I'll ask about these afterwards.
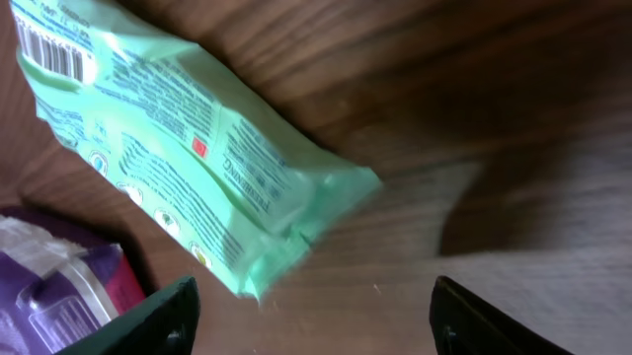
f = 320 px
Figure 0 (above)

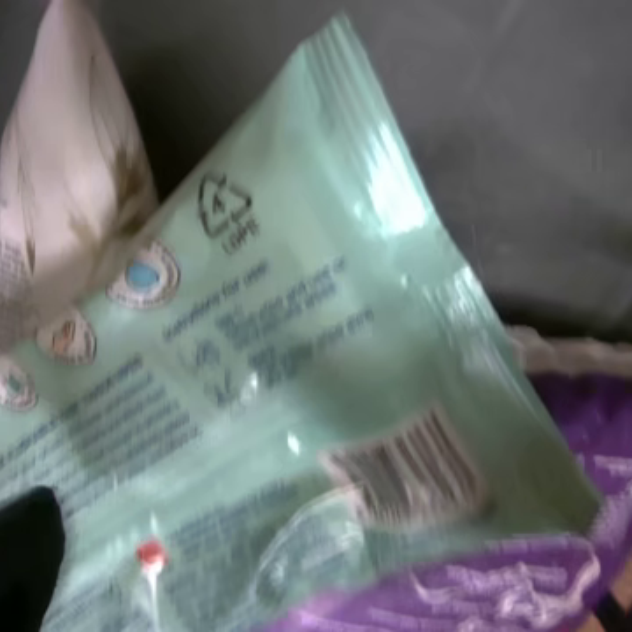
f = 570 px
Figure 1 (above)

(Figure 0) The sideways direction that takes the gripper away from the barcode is right.
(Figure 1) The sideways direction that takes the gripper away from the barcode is left.
